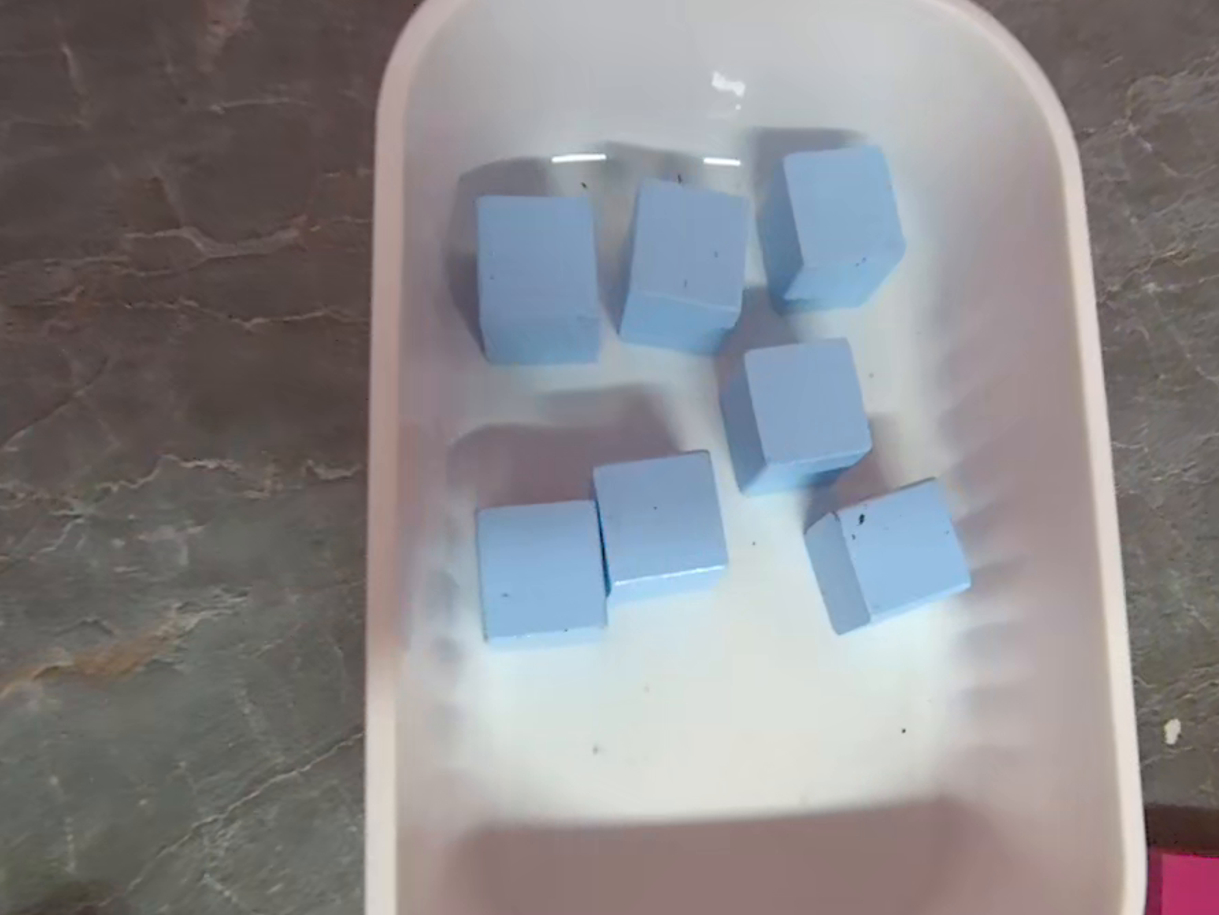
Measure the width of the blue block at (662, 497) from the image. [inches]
1.2 in.
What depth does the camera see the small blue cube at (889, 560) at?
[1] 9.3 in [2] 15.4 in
[1]
